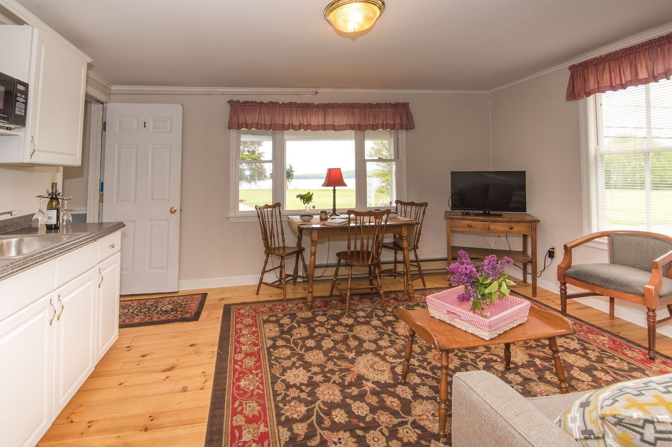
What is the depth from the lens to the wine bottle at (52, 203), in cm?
235.2
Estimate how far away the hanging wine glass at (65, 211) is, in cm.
248.2
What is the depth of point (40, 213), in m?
2.348
